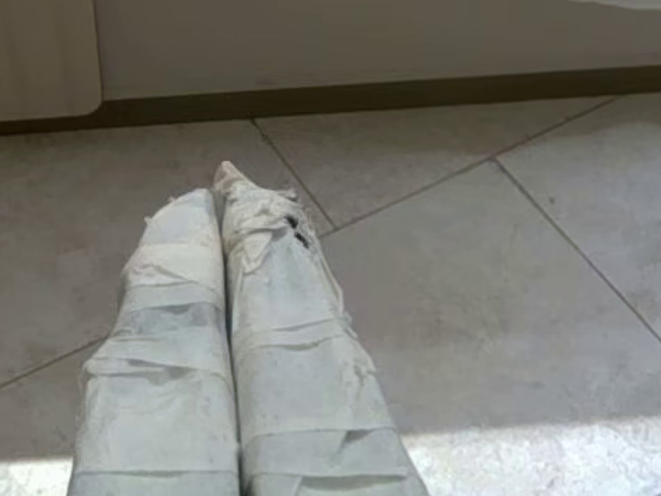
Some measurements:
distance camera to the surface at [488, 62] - 93.3 centimetres
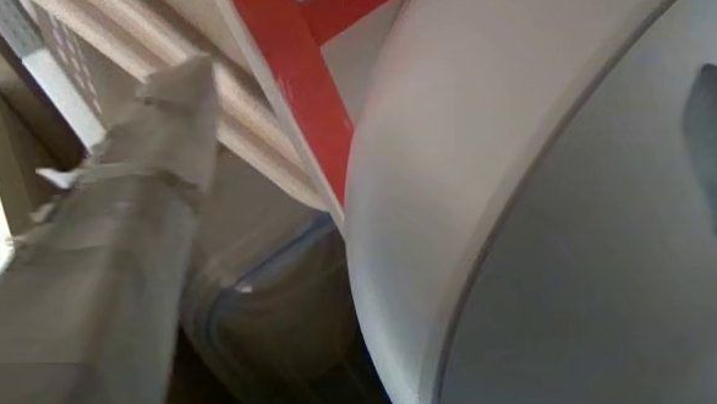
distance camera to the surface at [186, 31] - 23.0 centimetres
